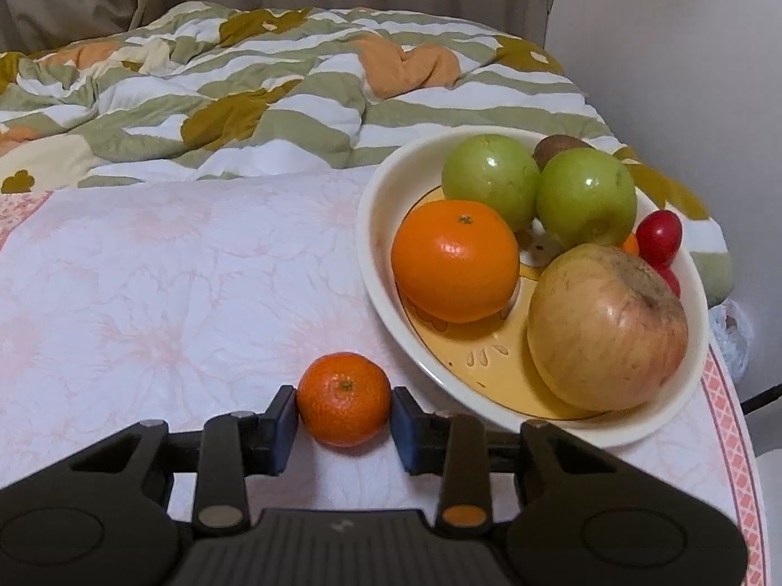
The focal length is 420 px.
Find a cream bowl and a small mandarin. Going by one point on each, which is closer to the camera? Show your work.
Cream bowl: at (381, 267), depth ≈ 17.9 cm
Small mandarin: at (344, 398), depth ≈ 12.9 cm
Compare the depths: 12.9 < 17.9
Closer: small mandarin
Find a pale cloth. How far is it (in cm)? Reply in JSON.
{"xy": [141, 318], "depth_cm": 19.7}
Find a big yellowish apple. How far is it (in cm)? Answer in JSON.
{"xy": [607, 326], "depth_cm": 12.3}
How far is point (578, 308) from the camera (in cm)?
13.2
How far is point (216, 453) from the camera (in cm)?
7.9
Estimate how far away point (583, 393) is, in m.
0.135
